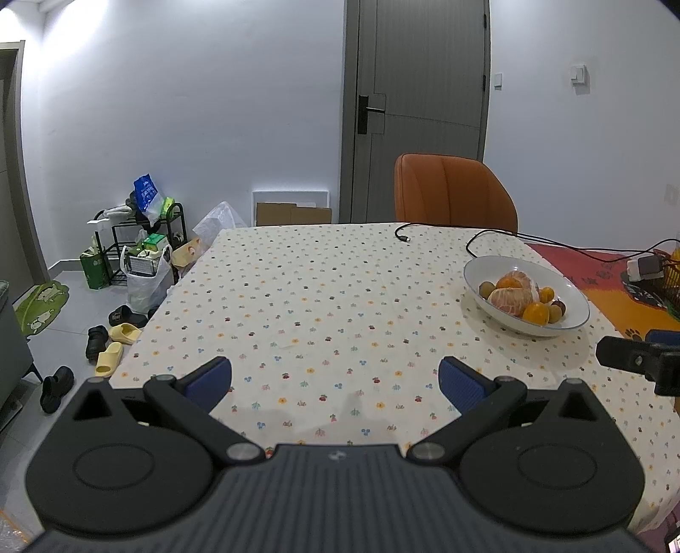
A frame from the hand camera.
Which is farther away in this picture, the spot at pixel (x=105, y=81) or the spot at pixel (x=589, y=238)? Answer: the spot at pixel (x=105, y=81)
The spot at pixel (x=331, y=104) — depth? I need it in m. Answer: 1.58 m
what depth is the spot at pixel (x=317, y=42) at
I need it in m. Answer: 1.39 m
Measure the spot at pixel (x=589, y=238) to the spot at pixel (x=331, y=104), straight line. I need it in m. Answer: 1.47 m
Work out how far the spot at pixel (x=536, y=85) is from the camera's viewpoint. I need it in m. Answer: 1.07 m
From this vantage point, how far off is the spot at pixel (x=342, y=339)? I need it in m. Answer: 0.35 m
